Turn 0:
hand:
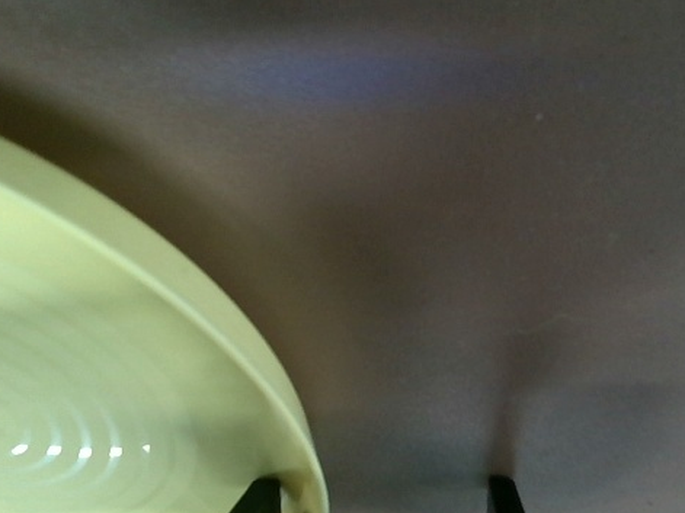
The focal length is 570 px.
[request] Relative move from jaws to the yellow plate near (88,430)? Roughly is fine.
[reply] 0.07 meters left, 0.03 meters up, 0.03 meters back.
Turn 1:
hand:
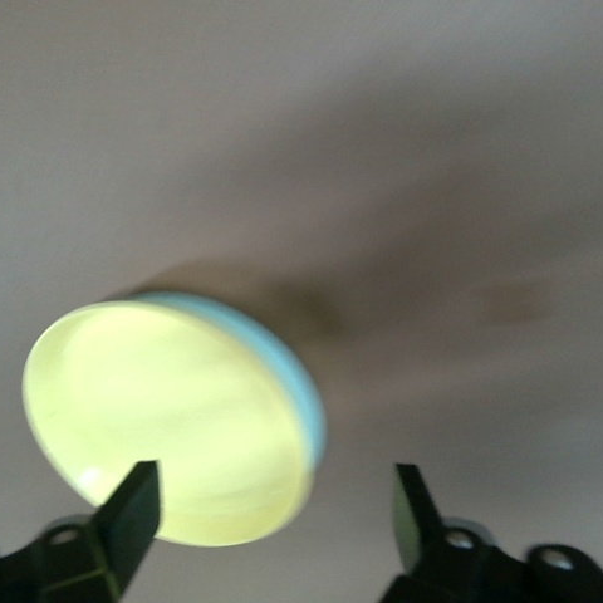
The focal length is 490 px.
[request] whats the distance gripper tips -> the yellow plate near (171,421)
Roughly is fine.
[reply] About 0.17 meters.
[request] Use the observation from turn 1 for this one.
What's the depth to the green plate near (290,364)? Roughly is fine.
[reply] About 0.28 meters.
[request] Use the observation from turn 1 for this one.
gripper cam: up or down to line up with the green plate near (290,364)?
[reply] Up.
